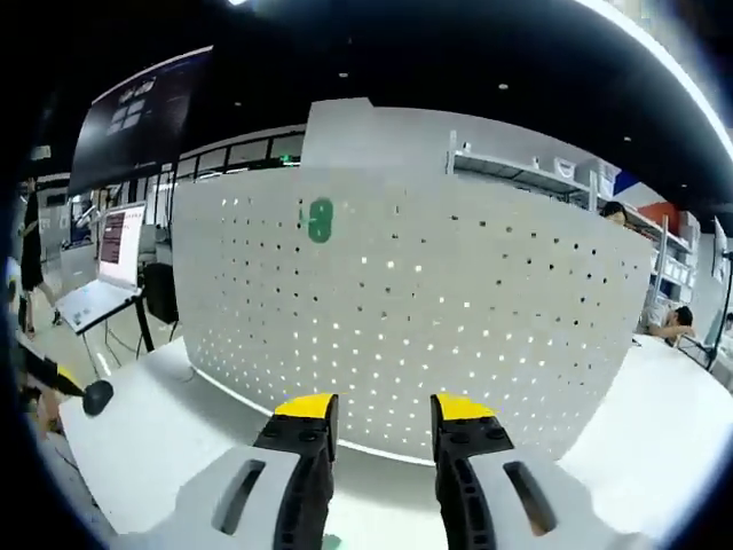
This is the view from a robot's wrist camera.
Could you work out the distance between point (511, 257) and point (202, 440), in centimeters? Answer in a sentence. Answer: Between point (511, 257) and point (202, 440), the distance is 47 cm.
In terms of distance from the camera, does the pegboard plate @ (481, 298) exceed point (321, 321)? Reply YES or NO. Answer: NO
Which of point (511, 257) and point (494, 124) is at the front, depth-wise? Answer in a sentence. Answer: Checking point (511, 257) against point (494, 124), the one with less depth is point (511, 257).
